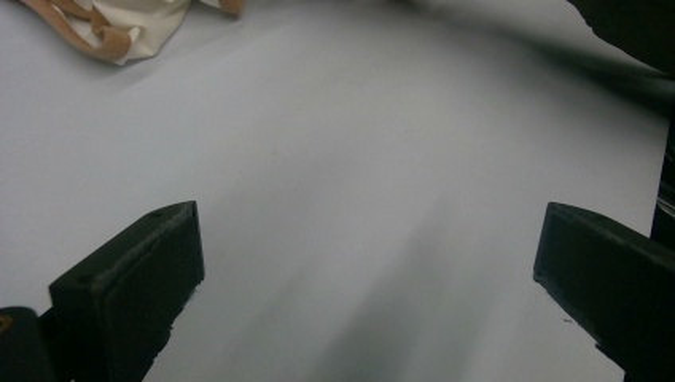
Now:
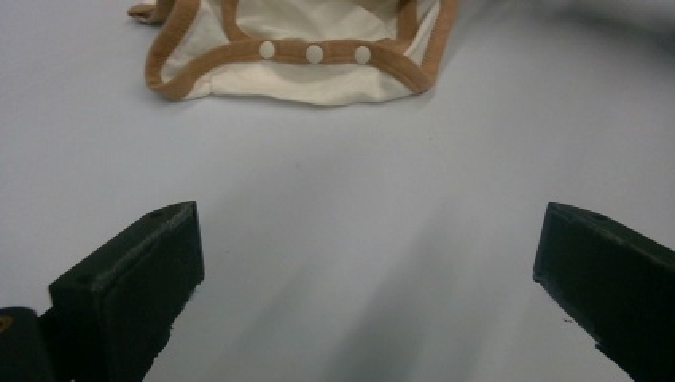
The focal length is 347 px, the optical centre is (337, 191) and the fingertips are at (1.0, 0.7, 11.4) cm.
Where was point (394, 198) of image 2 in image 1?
[381, 193]
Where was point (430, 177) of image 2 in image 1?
[418, 173]
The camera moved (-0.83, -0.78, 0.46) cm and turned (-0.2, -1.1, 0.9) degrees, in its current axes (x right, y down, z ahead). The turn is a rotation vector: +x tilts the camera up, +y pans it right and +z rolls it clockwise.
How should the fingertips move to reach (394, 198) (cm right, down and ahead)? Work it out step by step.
In image 1: (381, 193)
Lens distortion: small
With the camera's turn undone = (381, 193) rotated by (0.2, 1.1, -0.9) degrees = (388, 191)
Parallax in y = 191 - 198 = -7 px, too small to triangulate
Estimated depth: about 16.5 cm
Right of the camera = (x - centre x) * depth / focal length = (394 - 337) * 16.5 / 347 = 2.7 cm
Down from the camera = (y - centre y) * depth / focal length = (198 - 191) * 16.5 / 347 = 0.3 cm
From the fingertips = (right, down, depth) - fingertips = (2.7, 0.3, 16.5) - (1.0, 0.7, 11.4) = (1.7, -0.4, 5.1) cm
Between the fingers? no
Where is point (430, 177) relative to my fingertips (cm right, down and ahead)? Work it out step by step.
In image 1: (418, 173)
Lens distortion: small
With the camera's turn undone = (418, 173) rotated by (0.2, 1.1, -0.9) degrees = (425, 170)
Parallax in y = 170 - 177 = -7 px, too small to triangulate
Estimated depth: about 17.4 cm
Right of the camera = (x - centre x) * depth / focal length = (430 - 337) * 17.4 / 347 = 4.7 cm
Down from the camera = (y - centre y) * depth / focal length = (177 - 191) * 17.4 / 347 = -0.7 cm
From the fingertips = (right, down, depth) - fingertips = (4.7, -0.7, 17.4) - (1.0, 0.7, 11.4) = (3.7, -1.4, 6.0) cm
Between the fingers? no
